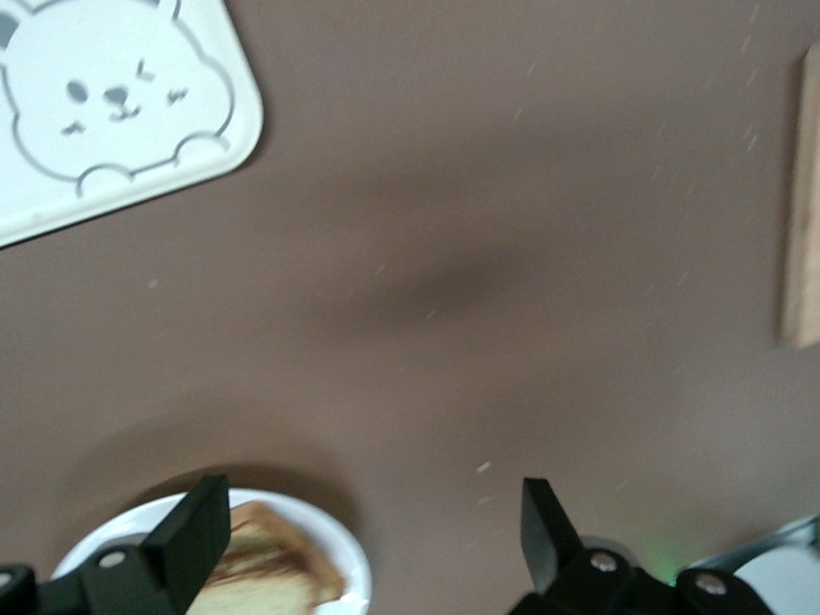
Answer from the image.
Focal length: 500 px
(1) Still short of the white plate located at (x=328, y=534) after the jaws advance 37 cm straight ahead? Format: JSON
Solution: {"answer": false}
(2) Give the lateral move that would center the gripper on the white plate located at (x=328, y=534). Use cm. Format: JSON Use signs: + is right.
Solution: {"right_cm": -5.0}
